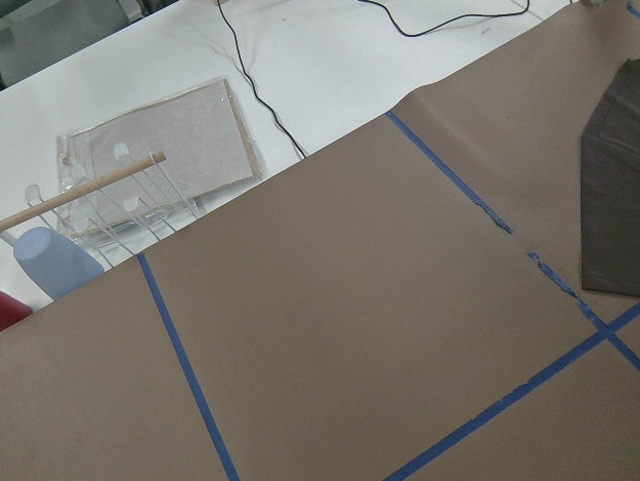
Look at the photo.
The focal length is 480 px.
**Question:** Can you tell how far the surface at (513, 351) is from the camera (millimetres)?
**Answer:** It's 497 mm away.

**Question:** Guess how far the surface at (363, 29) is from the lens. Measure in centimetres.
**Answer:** The camera is 96.1 cm from the surface at (363, 29).

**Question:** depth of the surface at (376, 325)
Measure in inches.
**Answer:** The camera is 21.1 in from the surface at (376, 325).

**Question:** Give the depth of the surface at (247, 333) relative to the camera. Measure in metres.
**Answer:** 0.559 m or so.

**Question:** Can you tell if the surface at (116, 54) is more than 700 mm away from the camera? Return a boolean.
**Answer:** True

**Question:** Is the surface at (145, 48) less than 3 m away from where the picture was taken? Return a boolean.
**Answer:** True

